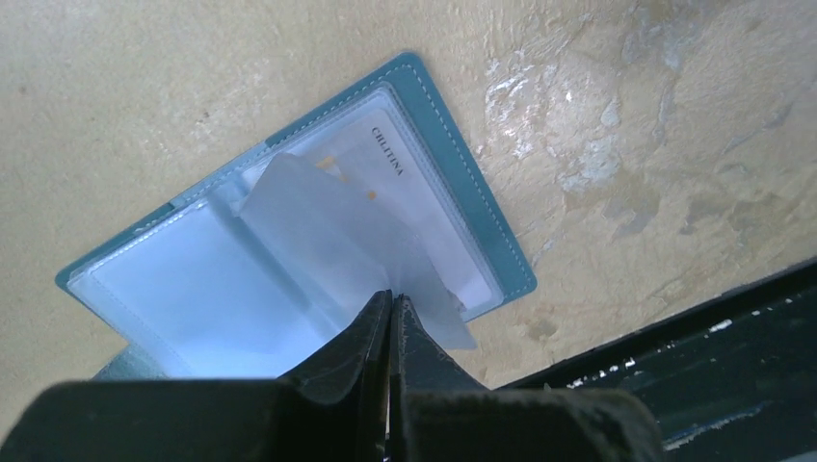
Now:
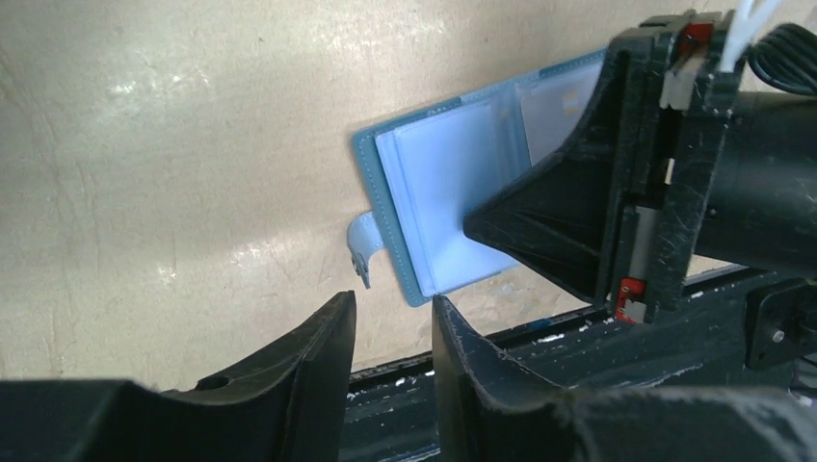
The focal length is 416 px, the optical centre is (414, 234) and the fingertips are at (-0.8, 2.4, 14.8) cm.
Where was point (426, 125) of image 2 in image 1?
[136, 247]
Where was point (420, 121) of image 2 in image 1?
[128, 245]
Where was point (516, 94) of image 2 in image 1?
[246, 180]
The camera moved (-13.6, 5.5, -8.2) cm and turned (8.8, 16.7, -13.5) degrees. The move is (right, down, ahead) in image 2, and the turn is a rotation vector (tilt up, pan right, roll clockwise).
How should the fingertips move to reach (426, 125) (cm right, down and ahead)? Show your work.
Same point in image 1: (136, 247)
Lens distortion: small
Corrected for the turn = (136, 247) rotated by (-8.8, -16.7, 13.5) degrees = (-93, 222)
Shift in x = -93 - 426 = -519 px
Pixels from centre = -93 - 414 = -507 px
Depth = (focal length * move right - pixels from centre * move ahead) / shift = (416 * (-13.6) - (-507) * (-8.2)) / (-519) = (-5657.6 - 4157.4) / (-519) = -9815 / (-519) = 18.9 cm
Right of the camera = (x - centre x) * depth / focal length = (426 - 414) * 18.9 / 416 = 0.5 cm
Down from the camera = (y - centre y) * depth / focal length = (125 - 234) * 18.9 / 416 = -5.0 cm
Offset = (right, down, depth) - fingertips = (0.5, -5.0, 18.9) - (-0.8, 2.4, 14.8) = (1.3, -7.4, 4.1) cm
Between the fingers? no
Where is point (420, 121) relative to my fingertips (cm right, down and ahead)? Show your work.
Same point in image 1: (128, 245)
Lens distortion: small
Corrected for the turn = (128, 245) rotated by (-8.8, -16.7, 13.5) degrees = (-105, 217)
Shift in x = -105 - 420 = -525 px
Pixels from centre = -105 - 414 = -519 px
Depth = (focal length * move right - pixels from centre * move ahead) / shift = (416 * (-13.6) - (-519) * (-8.2)) / (-525) = (-5657.6 - 4255.8) / (-525) = -9913.4 / (-525) = 18.9 cm
Right of the camera = (x - centre x) * depth / focal length = (420 - 414) * 18.9 / 416 = 0.3 cm
Down from the camera = (y - centre y) * depth / focal length = (121 - 234) * 18.9 / 416 = -5.1 cm
Offset = (right, down, depth) - fingertips = (0.3, -5.1, 18.9) - (-0.8, 2.4, 14.8) = (1.1, -7.5, 4.1) cm
Between the fingers? no
